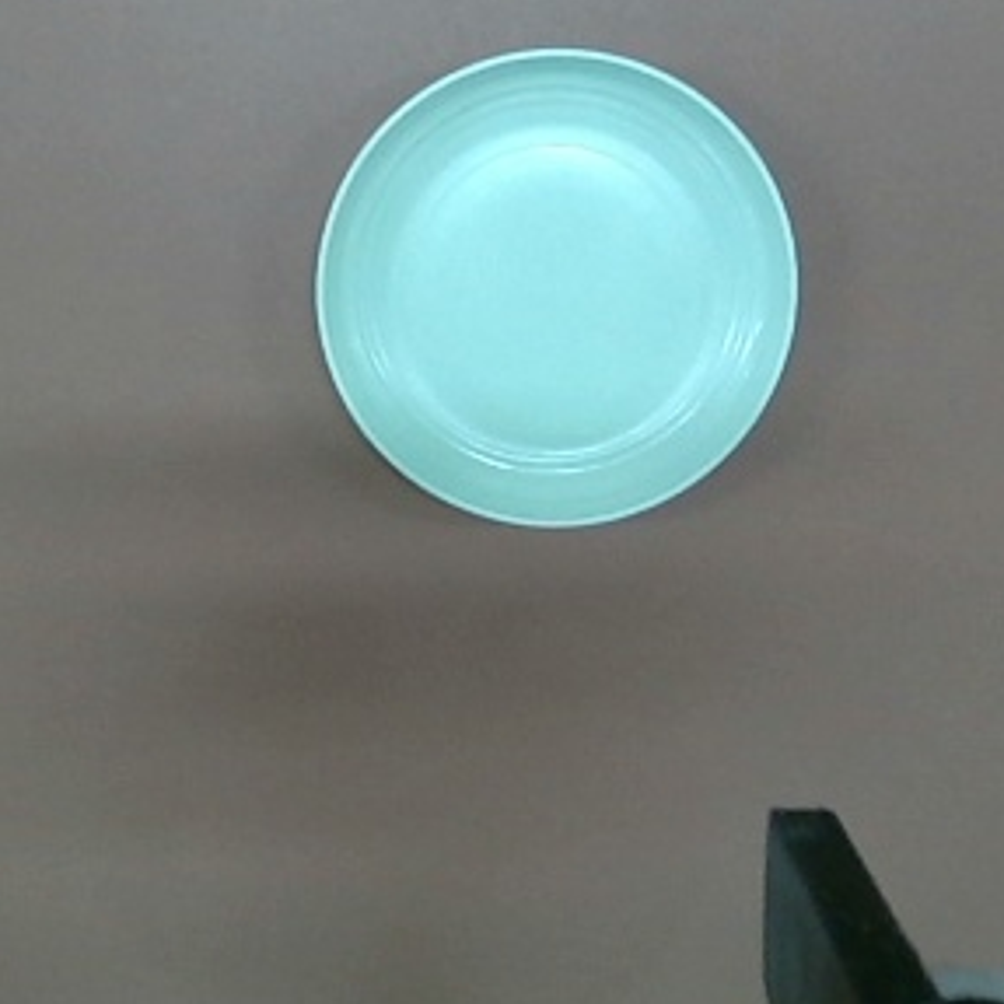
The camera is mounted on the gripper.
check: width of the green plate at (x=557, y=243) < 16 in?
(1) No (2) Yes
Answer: 2
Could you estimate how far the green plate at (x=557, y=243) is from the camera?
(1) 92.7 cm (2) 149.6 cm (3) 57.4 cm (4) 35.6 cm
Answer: 3
